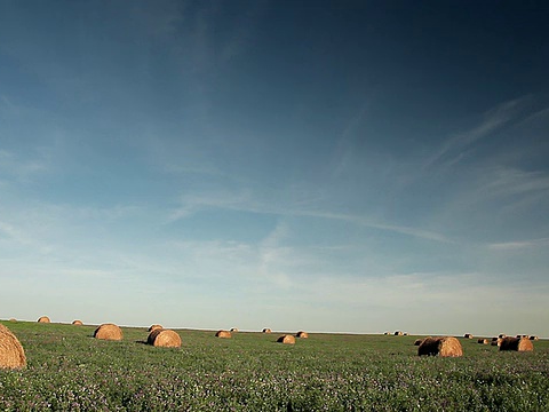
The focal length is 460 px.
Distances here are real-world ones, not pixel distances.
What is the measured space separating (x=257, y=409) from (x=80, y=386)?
16.7ft

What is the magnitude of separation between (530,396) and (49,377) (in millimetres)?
14068

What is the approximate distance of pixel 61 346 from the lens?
28.0 metres

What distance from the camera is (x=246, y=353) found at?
29995 millimetres

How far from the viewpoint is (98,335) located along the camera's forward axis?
4052 centimetres

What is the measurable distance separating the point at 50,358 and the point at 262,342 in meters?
29.9

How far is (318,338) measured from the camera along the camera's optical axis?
70.9 meters

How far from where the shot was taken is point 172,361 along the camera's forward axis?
2204 centimetres

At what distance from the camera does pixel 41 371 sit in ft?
50.8

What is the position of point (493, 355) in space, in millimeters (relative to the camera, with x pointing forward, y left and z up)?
(33077, -15765, -10781)

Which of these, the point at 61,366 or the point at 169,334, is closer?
the point at 61,366

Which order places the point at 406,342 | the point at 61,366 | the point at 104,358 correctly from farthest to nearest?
the point at 406,342, the point at 104,358, the point at 61,366

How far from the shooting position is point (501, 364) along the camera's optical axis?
22981 mm

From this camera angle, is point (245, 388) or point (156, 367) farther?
point (156, 367)

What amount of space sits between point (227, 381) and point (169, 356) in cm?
1126

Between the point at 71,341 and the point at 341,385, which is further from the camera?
the point at 71,341

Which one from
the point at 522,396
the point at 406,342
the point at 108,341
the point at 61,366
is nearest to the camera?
the point at 522,396

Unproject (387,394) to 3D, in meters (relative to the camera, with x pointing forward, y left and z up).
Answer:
(12.84, -3.15, -5.27)

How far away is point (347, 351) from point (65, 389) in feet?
88.0

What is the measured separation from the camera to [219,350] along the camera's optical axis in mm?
30952

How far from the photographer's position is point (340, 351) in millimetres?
35289

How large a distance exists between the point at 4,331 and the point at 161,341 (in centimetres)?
1732

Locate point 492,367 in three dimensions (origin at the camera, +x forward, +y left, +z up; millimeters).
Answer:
(19971, -9469, -7056)
